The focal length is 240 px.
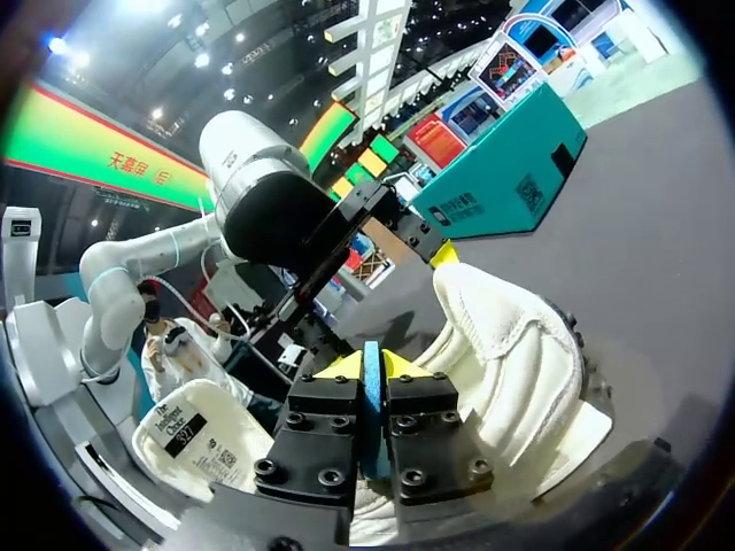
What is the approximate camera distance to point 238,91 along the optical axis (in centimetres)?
412.5

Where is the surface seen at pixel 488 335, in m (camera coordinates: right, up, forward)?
(0.041, -0.025, 0.077)

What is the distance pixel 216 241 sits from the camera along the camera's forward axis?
22.06 inches

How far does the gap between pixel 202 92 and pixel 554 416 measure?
648.9cm

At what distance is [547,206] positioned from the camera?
0.280 meters

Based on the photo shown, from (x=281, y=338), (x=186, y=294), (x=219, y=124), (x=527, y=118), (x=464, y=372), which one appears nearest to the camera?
(x=464, y=372)

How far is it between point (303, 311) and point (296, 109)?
776.6 cm

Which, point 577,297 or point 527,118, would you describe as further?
point 527,118

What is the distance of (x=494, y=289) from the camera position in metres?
0.085

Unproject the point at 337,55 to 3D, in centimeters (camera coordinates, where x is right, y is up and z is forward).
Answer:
(-99.5, 584.8, 492.3)

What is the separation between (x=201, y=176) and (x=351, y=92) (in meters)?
5.229

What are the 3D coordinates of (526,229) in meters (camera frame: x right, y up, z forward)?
(0.219, 0.050, 0.294)

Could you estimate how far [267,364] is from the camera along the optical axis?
1839mm

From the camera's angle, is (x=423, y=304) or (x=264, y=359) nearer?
(x=423, y=304)

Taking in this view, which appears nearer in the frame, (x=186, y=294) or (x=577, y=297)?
(x=577, y=297)

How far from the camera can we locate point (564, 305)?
6.09 inches

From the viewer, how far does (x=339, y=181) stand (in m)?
7.748

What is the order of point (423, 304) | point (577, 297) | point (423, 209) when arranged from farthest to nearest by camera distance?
point (423, 209), point (423, 304), point (577, 297)

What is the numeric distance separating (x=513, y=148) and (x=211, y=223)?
68.5cm

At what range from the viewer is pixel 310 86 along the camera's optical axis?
18.058 feet

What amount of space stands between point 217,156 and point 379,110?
30.051 ft

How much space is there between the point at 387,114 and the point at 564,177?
921.1 centimetres

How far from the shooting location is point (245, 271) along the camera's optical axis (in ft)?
17.359
